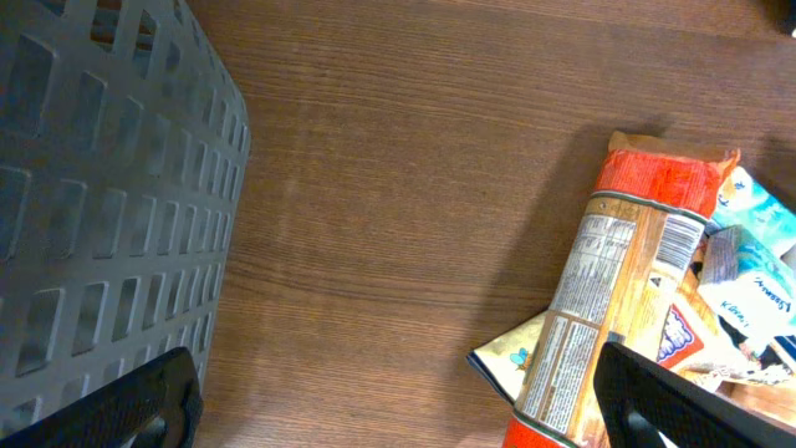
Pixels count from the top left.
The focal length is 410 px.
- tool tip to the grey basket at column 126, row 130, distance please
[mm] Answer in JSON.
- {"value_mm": 145}
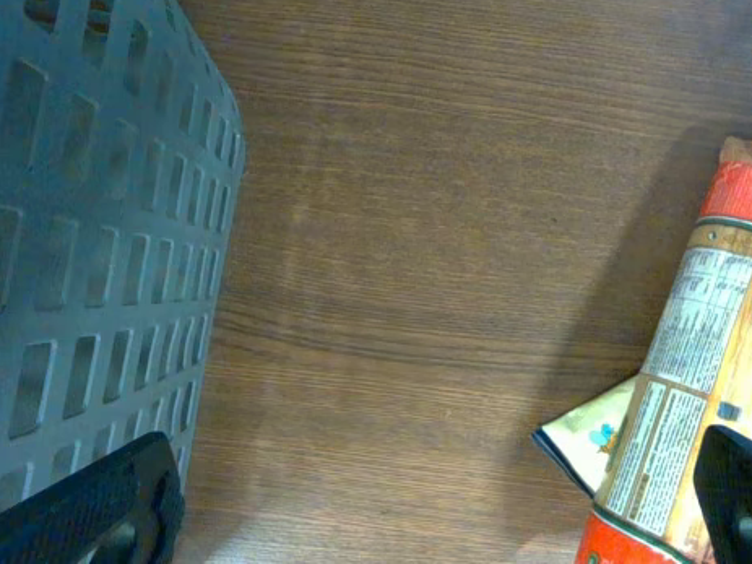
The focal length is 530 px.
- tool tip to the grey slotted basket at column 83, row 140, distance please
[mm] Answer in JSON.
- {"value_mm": 166}
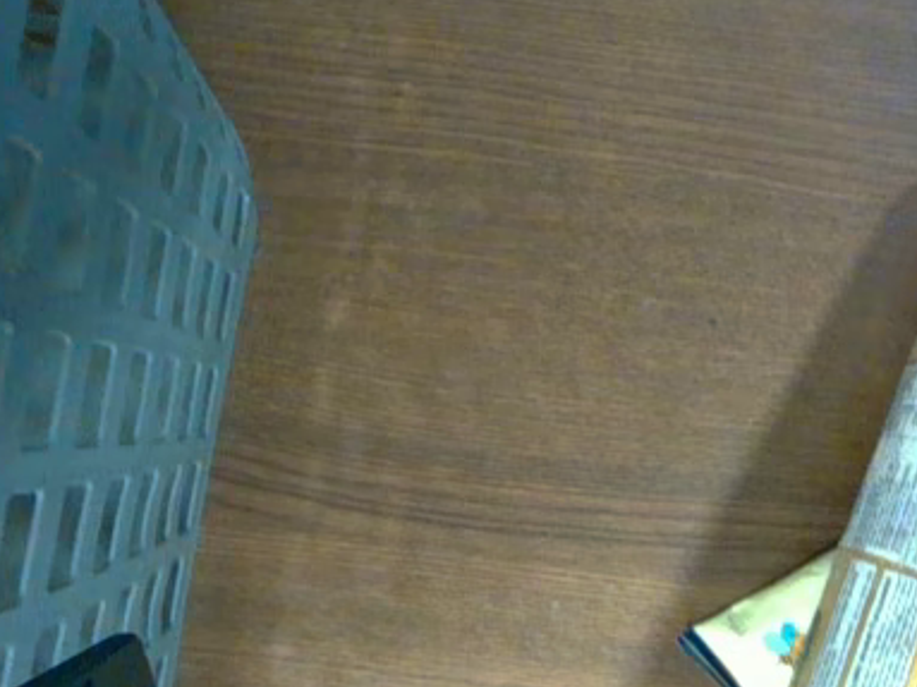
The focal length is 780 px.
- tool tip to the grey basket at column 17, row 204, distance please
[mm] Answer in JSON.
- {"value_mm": 151}
